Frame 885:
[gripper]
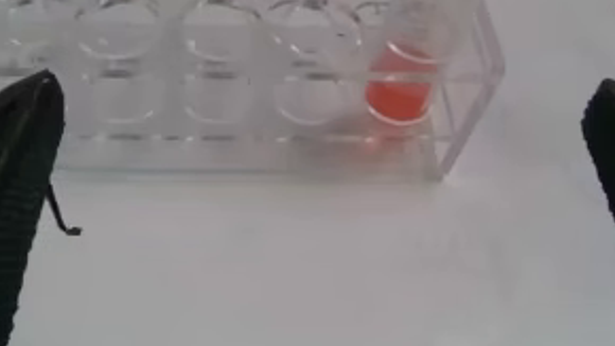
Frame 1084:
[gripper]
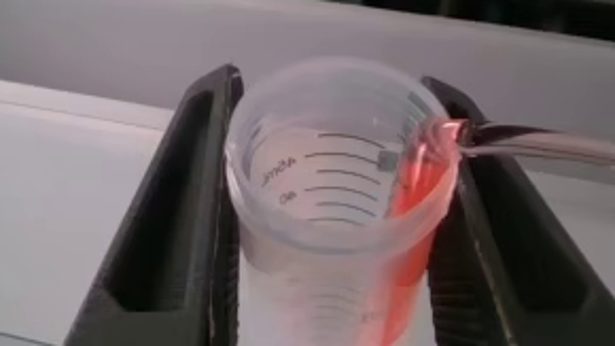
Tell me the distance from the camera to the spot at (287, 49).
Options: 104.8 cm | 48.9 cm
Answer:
104.8 cm
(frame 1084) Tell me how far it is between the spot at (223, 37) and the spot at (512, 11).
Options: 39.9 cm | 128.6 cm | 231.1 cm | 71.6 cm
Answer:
71.6 cm
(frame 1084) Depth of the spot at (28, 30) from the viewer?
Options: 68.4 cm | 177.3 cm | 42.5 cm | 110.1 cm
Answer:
110.1 cm
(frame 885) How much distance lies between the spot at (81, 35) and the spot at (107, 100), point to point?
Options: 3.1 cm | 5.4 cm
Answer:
3.1 cm
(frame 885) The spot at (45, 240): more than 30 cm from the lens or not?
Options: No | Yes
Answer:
No
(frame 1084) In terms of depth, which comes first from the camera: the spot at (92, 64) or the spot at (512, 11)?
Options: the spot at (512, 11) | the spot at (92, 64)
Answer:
the spot at (92, 64)
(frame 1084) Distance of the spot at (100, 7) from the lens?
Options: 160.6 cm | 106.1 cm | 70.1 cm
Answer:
106.1 cm
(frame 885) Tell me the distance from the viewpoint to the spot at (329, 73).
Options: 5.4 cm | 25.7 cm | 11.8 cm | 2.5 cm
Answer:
25.7 cm
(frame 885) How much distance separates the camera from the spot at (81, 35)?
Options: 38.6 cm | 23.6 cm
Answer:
23.6 cm
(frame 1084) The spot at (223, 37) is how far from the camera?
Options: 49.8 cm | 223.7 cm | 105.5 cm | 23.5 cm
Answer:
105.5 cm
